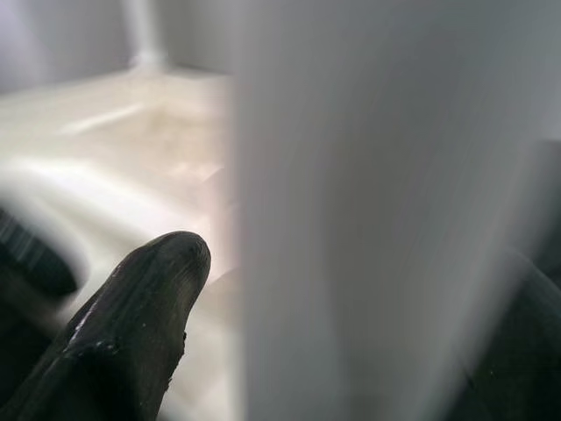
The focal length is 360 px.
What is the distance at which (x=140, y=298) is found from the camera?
2.51 inches

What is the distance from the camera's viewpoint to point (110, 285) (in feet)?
0.224

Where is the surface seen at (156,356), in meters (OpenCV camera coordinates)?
(-0.023, 0.028, 0.066)

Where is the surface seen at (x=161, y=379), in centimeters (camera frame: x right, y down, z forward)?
(-2.3, 3.4, 6.9)

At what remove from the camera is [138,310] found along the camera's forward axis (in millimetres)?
62

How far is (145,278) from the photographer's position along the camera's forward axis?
0.223ft

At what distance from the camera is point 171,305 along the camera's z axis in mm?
71

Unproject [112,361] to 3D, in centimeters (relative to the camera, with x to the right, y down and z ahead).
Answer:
(-2.8, 2.6, 5.8)

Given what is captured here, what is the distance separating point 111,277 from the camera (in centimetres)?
7.3

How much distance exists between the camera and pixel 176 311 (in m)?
0.074

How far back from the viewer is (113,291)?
6.5 centimetres

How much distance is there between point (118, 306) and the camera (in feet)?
0.201
